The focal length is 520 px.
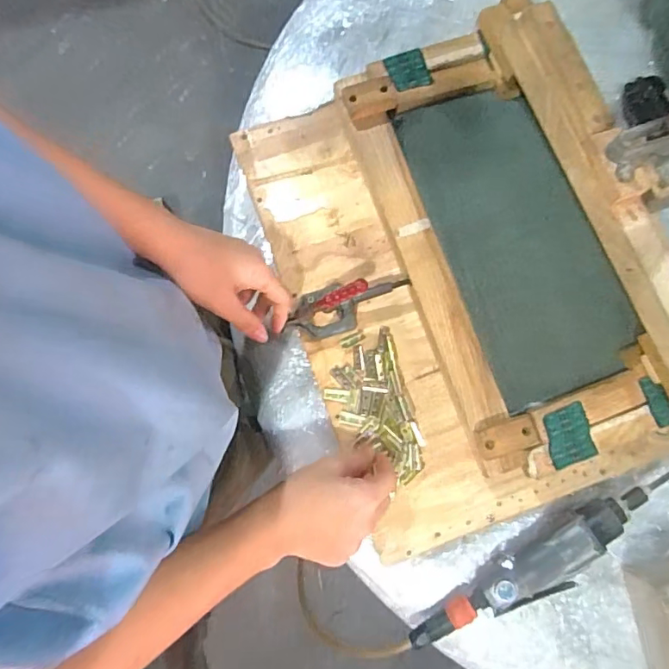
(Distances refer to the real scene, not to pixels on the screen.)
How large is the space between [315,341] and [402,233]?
15.8 centimetres

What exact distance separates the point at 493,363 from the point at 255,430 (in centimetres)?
29.1

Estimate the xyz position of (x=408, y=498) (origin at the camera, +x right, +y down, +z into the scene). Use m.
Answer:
(0.081, 0.179, 0.567)

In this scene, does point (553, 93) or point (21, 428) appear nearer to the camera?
point (21, 428)

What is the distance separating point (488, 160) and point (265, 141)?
0.893 ft

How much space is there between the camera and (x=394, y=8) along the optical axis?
2.243 feet

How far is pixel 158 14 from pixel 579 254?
1708 mm

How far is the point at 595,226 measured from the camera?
0.516 m

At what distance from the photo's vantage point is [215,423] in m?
0.409

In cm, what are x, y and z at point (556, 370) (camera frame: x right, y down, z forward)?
(23.2, 3.7, 52.9)

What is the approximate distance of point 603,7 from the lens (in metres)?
0.657

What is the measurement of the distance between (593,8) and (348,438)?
0.644m

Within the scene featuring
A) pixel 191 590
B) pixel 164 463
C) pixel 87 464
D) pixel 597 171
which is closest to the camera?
pixel 87 464

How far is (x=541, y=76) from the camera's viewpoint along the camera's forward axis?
52.3 centimetres

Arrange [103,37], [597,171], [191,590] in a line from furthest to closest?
[103,37], [597,171], [191,590]

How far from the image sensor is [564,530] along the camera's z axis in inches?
20.90

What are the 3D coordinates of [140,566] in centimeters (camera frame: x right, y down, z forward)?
(-13.0, 15.7, 36.4)

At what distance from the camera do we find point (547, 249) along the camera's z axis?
53.8cm

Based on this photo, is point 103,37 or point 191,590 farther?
point 103,37

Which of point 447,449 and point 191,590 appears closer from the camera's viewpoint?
point 191,590

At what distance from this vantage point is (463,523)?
56.2 centimetres

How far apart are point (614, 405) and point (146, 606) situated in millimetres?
466

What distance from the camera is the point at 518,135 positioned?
22.21 inches
